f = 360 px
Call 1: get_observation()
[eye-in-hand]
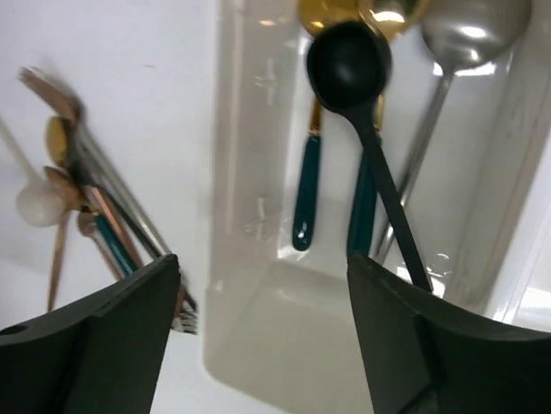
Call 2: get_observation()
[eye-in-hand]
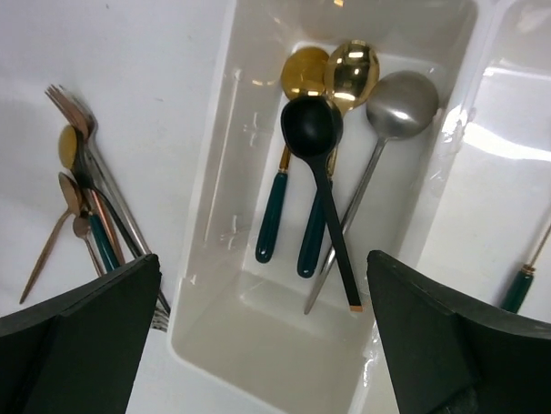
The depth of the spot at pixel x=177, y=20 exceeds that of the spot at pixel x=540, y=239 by 7.9cm.
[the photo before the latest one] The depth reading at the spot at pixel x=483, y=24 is 17.8cm.
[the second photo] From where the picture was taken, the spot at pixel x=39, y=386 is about 7.3cm away.
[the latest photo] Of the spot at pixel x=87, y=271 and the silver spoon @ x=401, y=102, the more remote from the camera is the spot at pixel x=87, y=271.
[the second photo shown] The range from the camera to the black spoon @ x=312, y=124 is 26.1cm.
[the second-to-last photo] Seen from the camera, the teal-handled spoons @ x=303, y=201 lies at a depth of 25.0cm.
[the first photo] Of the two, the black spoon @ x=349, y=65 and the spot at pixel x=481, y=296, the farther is the black spoon @ x=349, y=65.
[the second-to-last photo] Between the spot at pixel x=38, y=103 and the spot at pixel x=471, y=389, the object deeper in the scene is the spot at pixel x=38, y=103.
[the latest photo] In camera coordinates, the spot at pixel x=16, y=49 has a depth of 40.3cm.
